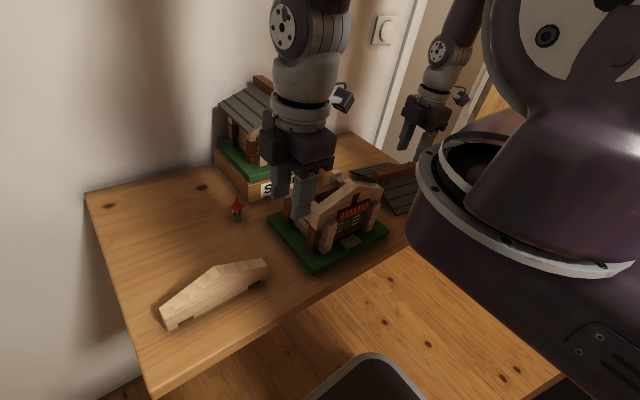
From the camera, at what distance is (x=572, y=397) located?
38.7 centimetres

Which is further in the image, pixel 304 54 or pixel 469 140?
pixel 304 54

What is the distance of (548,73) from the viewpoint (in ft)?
0.406

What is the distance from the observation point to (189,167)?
0.727 meters

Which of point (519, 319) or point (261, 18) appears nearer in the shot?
point (519, 319)

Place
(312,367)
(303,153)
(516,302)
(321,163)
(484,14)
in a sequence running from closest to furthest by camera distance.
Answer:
(484,14) < (516,302) < (303,153) < (321,163) < (312,367)

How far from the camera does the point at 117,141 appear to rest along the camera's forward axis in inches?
23.48

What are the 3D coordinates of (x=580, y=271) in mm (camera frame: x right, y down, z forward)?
(124, 34, 146)

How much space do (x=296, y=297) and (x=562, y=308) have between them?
38.2 centimetres

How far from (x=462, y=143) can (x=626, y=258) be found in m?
0.126

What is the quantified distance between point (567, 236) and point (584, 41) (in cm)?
7.9

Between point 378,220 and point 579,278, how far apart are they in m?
0.518

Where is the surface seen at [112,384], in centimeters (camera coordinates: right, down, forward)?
(-68.4, 60.8, 100.8)

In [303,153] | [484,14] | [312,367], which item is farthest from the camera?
[312,367]

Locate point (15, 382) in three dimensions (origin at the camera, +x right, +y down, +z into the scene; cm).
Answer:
(-76.5, 45.9, 76.8)

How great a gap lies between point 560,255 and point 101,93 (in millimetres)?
668

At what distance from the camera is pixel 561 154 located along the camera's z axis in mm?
121

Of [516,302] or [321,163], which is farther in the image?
[321,163]

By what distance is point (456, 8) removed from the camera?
54.0cm

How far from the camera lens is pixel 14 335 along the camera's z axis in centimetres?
69.4

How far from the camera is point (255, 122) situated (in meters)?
0.588

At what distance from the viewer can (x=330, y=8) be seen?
0.267 metres

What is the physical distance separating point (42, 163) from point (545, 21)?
28.20 inches
